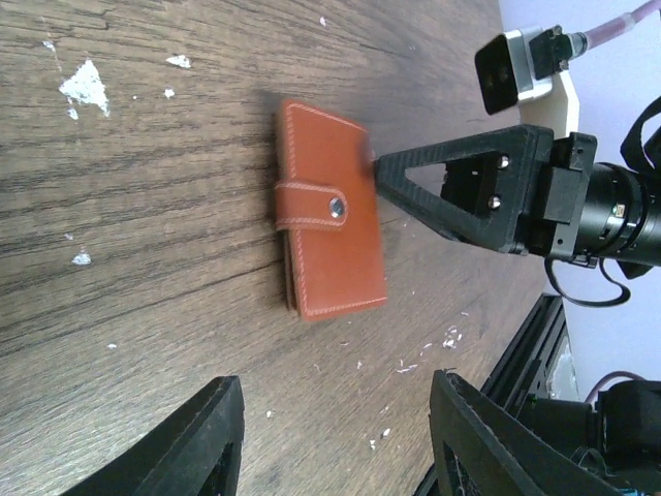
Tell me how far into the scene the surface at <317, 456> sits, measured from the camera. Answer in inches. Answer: Its depth is about 7.9 inches.
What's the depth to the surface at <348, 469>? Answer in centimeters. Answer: Roughly 21.9 centimeters.
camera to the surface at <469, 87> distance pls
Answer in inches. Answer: It's roughly 17.5 inches from the lens.
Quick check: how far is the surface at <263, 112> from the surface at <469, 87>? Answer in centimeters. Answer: Approximately 32.7 centimeters.
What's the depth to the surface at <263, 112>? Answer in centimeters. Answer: The surface at <263, 112> sits about 20.0 centimeters away.
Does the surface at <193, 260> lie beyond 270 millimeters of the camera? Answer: No
